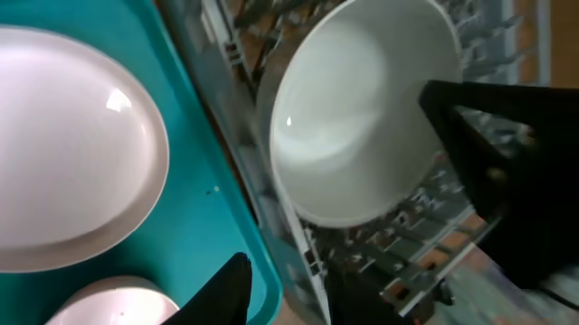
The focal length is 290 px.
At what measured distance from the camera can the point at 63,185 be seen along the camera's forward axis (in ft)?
0.819

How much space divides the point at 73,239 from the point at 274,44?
268mm

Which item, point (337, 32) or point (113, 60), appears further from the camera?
point (113, 60)

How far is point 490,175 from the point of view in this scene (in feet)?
0.499

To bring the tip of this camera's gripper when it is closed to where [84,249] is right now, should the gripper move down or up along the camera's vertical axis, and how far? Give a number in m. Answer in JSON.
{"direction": "down", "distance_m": 0.042}

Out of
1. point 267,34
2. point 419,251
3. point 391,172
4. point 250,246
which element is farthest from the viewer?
point 419,251

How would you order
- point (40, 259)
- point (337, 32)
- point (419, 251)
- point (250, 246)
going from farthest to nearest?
point (419, 251) → point (250, 246) → point (40, 259) → point (337, 32)

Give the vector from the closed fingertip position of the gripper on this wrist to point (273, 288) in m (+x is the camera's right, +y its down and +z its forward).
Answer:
(-0.020, 0.124, 0.274)

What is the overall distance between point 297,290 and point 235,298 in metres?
0.284

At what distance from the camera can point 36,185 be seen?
0.789 feet

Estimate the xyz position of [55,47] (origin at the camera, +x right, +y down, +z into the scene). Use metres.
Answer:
(-0.180, -0.089, 0.223)

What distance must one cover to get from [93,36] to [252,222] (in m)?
0.233

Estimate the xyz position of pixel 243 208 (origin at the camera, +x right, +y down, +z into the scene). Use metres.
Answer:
(-0.051, 0.050, 0.325)

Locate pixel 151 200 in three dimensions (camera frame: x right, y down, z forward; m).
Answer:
(-0.129, 0.035, 0.272)

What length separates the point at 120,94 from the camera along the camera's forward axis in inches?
10.15

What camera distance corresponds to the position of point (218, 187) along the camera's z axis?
32.3 cm

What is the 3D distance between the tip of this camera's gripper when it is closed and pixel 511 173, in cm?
12.0

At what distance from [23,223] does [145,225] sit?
0.092 m

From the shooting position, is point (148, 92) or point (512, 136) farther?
point (512, 136)

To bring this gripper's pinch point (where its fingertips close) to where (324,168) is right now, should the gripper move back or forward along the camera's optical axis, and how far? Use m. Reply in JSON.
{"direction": "forward", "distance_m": 0.112}

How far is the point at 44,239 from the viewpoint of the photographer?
9.71 inches

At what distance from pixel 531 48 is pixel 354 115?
0.438m

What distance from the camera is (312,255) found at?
10.88 inches

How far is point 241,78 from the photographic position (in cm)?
22.0

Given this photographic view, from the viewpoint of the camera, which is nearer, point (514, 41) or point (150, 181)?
point (150, 181)

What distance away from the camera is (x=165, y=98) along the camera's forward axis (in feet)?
0.929

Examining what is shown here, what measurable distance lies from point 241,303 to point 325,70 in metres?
0.142
